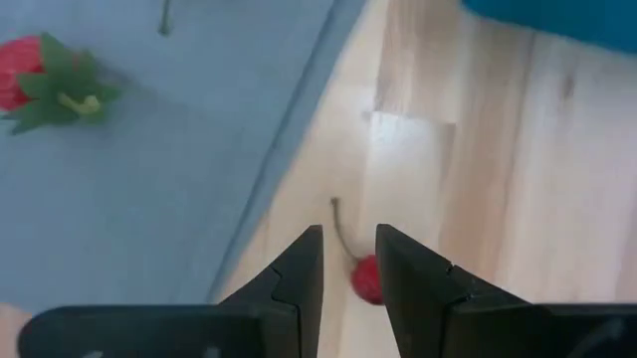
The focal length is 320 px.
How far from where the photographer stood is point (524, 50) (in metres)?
0.16

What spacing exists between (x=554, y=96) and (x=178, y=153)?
192 mm

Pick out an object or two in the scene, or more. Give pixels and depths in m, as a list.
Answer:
- cherry (367,280): 0.158 m

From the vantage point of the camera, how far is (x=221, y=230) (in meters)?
0.15

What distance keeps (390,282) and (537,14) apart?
14.8cm

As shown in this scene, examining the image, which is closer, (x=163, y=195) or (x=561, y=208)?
(x=163, y=195)

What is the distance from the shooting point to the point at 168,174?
147 mm

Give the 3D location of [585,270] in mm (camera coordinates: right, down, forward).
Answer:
(151, 51, 181)

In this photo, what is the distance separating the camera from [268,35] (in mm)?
147

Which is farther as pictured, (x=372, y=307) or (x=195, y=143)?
(x=372, y=307)

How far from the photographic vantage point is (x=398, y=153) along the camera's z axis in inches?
6.40

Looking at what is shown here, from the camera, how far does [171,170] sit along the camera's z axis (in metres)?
0.15

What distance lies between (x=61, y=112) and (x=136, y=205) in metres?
0.05

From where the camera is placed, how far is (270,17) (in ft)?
0.48

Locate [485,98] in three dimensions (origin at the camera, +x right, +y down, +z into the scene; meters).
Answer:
(0.085, -0.042, 0.164)

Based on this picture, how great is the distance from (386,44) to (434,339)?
0.445ft

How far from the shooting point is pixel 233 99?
14.8 centimetres
